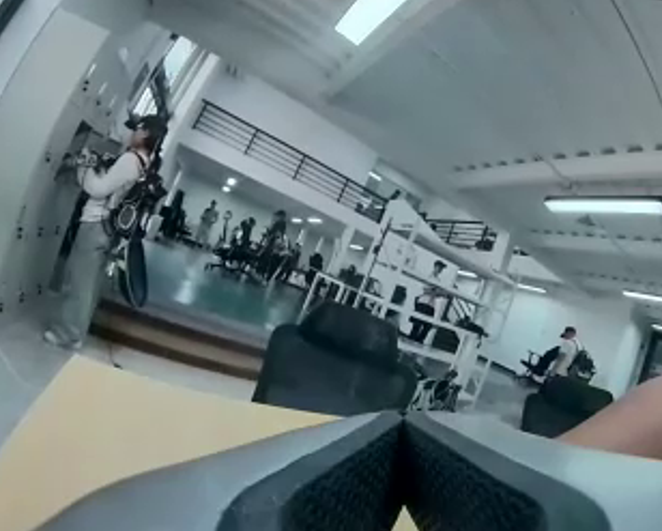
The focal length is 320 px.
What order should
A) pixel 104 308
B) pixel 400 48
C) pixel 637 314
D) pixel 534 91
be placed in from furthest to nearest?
pixel 637 314 → pixel 104 308 → pixel 400 48 → pixel 534 91

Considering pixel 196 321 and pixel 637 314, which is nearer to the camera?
pixel 196 321

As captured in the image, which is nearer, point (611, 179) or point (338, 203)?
point (611, 179)

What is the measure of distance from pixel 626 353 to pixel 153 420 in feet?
17.04

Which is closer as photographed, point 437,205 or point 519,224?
point 519,224

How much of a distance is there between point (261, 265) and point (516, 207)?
359.9 cm

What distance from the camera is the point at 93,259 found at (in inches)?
74.97

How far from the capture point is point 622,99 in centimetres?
148.5

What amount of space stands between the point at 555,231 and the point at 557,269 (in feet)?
1.81

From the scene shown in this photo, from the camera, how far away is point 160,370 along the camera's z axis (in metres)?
2.29

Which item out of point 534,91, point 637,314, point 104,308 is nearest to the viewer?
point 534,91

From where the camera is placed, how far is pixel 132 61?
2.84 m

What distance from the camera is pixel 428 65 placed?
7.338 feet

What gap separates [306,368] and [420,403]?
2622 millimetres

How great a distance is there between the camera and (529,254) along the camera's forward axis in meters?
3.67

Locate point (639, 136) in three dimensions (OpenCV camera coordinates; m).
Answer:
(2.263, -0.980, 1.651)

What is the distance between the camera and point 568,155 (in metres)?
2.36

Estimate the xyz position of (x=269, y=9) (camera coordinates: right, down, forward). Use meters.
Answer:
(-0.597, -2.119, 2.327)

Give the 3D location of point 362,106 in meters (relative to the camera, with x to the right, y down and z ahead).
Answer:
(0.294, -1.722, 3.287)

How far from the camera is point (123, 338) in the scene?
238.2cm

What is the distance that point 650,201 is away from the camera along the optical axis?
1.78 metres

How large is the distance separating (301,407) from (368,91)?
9.729 feet

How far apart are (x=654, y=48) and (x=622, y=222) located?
2.51 meters
